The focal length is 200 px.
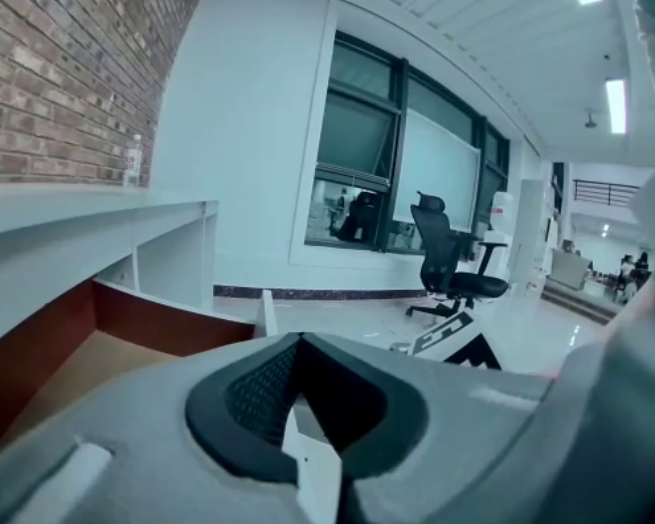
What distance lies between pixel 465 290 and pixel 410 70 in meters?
2.40

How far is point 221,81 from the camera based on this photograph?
899 mm

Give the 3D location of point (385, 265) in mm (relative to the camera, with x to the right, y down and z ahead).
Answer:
(534, 35, 1831)

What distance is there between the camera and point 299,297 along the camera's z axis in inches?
62.87

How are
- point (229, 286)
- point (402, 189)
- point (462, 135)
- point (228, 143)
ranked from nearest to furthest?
point (228, 143) < point (229, 286) < point (402, 189) < point (462, 135)

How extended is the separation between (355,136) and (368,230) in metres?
0.97

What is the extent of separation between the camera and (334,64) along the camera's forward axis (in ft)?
4.70

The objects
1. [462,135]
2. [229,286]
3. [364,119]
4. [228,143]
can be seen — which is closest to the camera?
[228,143]

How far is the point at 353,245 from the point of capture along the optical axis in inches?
81.70

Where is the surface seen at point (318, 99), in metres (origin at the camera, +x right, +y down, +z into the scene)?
(-0.037, -1.178, 1.183)

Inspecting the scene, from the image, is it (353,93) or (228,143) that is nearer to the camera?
(228,143)

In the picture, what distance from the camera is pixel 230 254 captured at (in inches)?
51.15

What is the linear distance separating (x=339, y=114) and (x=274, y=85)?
0.76 metres

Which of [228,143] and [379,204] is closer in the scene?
[228,143]

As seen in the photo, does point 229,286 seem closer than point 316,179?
Yes

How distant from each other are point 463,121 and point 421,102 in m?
0.93

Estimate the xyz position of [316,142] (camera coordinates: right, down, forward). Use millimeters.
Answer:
(-60, -860, 1284)

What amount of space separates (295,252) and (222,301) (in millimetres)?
644

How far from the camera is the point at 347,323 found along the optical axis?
143.4 cm

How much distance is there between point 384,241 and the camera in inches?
81.58

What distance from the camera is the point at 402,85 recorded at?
5.348 feet

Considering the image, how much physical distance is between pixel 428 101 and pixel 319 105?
1706mm

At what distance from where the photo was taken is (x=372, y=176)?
1.82 meters
